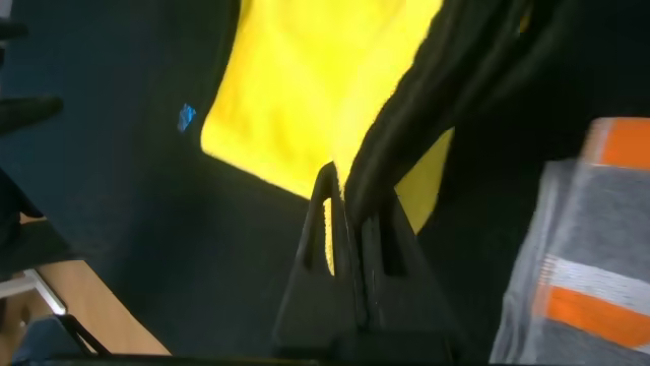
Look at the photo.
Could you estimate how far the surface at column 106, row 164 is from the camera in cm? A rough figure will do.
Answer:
36 cm
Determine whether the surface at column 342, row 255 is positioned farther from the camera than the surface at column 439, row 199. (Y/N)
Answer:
N
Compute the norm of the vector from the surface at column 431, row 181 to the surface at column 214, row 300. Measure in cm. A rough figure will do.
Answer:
22 cm
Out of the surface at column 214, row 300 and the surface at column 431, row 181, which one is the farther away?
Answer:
the surface at column 214, row 300
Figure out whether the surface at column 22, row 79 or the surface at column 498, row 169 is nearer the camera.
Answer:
the surface at column 498, row 169
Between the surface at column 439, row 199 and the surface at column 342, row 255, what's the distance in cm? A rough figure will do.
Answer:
14 cm
